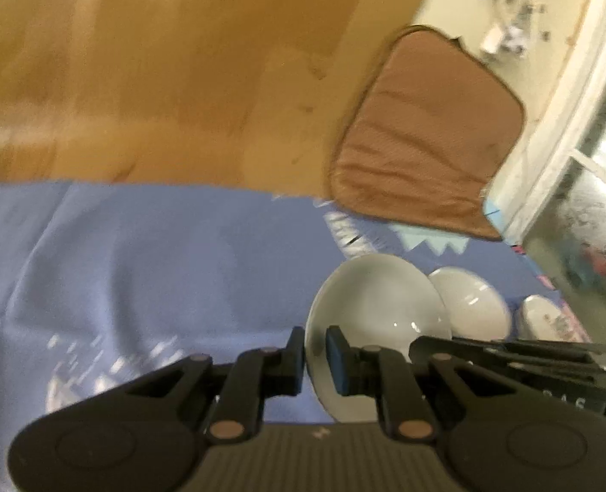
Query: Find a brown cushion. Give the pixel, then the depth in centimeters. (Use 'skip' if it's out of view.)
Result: (429,133), 46.5 cm
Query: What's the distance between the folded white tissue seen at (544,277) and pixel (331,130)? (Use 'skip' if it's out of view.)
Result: skip
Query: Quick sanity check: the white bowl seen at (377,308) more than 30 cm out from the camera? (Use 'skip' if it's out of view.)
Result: no
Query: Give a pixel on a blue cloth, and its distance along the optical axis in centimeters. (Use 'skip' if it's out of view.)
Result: (142,266), 24.2 cm
